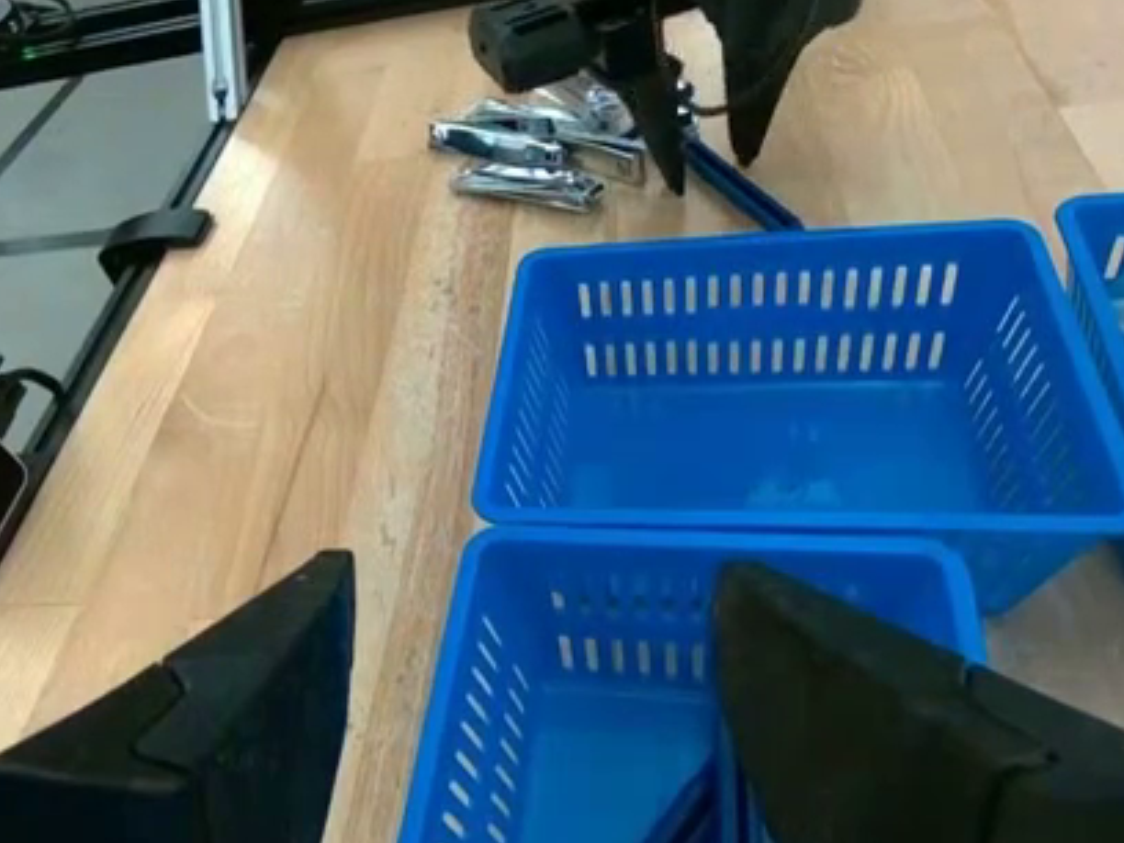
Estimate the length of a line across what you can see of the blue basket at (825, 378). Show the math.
True size ≈ 15.8 cm
Opposite edges: (508, 328), (1121, 438)
Size in pixels = sqrt((1121 - 508)^2 + (438 - 328)^2) = 623 px
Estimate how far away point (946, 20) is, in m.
0.443
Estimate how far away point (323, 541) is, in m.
0.308
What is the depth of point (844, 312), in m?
0.284
